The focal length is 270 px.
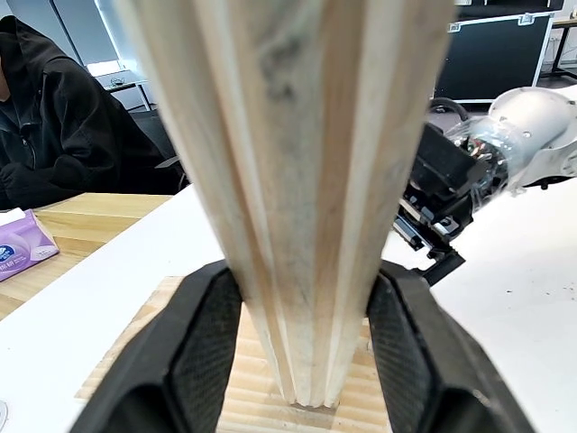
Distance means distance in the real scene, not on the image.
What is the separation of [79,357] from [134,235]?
0.186m

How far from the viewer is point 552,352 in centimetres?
20.4

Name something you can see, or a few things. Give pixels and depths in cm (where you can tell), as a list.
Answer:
- leg (297, 180): 5.5 cm
- seat board (250, 388)

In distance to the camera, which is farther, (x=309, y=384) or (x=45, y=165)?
(x=45, y=165)

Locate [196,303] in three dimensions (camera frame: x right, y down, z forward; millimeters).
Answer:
(-24, 16, 66)

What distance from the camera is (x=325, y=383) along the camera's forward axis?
0.413ft

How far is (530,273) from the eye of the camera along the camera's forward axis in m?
0.263

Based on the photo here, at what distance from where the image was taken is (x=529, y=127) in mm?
199

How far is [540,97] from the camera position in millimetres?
207

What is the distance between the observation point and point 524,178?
209mm

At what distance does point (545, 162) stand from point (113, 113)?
0.962 m

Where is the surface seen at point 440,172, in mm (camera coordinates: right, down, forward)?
(81, -37, 155)

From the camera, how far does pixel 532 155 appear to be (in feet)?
0.658

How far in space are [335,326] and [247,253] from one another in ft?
0.134

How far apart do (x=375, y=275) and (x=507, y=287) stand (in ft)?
0.818

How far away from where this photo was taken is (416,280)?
0.238 ft

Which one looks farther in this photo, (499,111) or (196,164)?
(499,111)

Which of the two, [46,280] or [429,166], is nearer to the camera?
[429,166]
